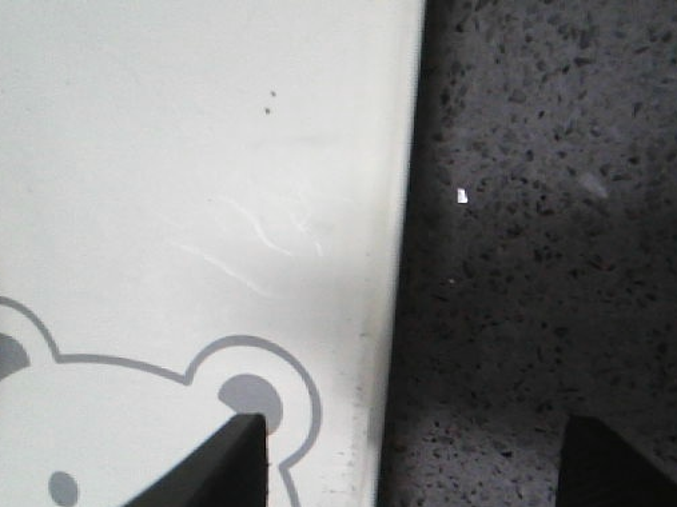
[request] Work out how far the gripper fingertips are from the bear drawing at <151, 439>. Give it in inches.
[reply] 3.5
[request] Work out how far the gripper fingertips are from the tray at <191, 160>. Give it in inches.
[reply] 3.6
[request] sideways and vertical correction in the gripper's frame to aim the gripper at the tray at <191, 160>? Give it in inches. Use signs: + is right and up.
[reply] (-2.1, 1.8)
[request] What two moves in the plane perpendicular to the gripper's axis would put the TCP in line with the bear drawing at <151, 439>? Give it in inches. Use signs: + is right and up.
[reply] (-2.8, -1.0)
